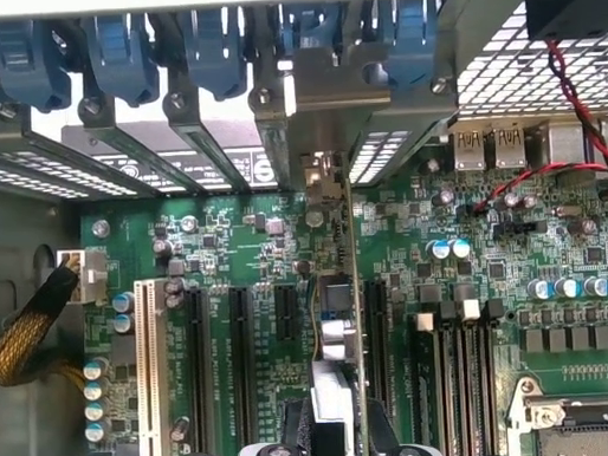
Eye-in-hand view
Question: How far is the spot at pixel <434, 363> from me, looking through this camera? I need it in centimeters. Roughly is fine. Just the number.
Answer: 19

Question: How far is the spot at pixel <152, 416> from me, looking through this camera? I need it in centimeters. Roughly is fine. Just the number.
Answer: 20

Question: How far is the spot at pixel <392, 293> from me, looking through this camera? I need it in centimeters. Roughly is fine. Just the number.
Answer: 22

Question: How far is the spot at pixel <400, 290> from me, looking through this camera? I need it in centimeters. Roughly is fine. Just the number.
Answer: 22

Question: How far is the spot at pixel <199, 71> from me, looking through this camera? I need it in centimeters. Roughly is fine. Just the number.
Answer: 10

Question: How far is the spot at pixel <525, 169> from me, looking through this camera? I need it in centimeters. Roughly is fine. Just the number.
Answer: 21

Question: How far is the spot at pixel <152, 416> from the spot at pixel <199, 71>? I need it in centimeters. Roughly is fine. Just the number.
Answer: 16

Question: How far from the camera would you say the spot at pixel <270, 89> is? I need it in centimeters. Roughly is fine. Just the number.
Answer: 11

